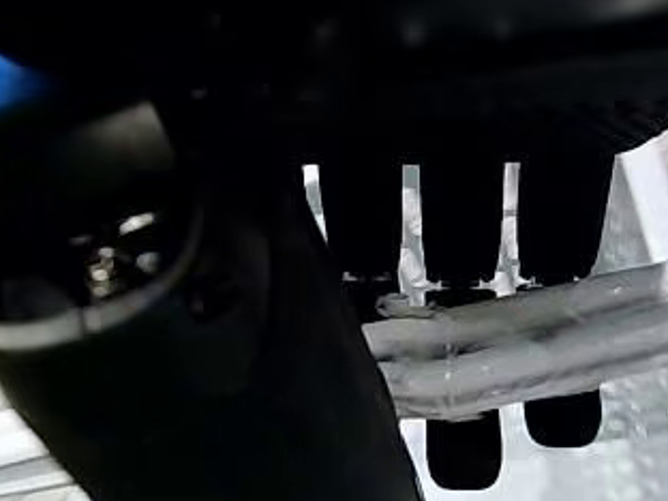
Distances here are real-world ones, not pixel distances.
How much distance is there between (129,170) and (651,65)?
0.049 m

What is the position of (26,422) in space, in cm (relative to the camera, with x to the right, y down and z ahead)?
(-2.8, 1.6, 6.1)

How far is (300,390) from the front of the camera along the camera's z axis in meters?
0.060

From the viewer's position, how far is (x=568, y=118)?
68 mm

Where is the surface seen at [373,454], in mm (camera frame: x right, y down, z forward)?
(4, 22, 67)

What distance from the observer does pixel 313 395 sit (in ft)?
0.201

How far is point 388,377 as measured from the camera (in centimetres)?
9.8

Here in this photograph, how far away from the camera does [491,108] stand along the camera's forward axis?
0.064 m

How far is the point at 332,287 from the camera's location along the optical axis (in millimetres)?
67

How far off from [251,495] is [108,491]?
13mm

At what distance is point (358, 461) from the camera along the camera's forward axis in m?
0.066

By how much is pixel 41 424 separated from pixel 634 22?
0.205ft

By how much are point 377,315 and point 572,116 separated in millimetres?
48

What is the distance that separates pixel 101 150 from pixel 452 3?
33mm

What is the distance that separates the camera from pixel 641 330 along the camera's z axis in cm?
9.3

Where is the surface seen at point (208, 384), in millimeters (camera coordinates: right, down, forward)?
(-11, 12, 56)

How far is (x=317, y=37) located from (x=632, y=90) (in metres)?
0.031

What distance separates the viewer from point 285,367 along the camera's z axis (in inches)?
2.33
